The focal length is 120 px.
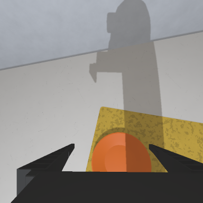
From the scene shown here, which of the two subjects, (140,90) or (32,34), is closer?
(140,90)

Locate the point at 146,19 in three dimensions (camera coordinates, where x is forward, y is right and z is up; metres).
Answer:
(0.488, 0.188, 0.337)

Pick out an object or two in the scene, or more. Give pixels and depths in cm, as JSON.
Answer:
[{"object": "plate", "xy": [120, 154], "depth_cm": 34.9}]

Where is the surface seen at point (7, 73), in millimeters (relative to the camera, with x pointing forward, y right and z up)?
(535, -427, 125)

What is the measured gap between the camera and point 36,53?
1.893 ft

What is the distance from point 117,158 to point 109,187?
0.31 meters

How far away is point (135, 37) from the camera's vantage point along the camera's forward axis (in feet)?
1.84

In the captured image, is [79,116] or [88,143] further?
[79,116]

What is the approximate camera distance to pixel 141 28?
52.0 cm

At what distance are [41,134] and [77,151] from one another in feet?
0.48

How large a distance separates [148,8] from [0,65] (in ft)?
2.46

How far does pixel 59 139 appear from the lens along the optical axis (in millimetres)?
394

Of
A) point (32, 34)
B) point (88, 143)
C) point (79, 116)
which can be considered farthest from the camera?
point (32, 34)

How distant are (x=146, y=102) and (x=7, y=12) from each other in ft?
1.86

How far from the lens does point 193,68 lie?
1.400 ft

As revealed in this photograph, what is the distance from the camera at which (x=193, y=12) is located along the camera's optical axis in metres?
0.48

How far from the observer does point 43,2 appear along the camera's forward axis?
1.287ft

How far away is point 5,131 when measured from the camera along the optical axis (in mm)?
431
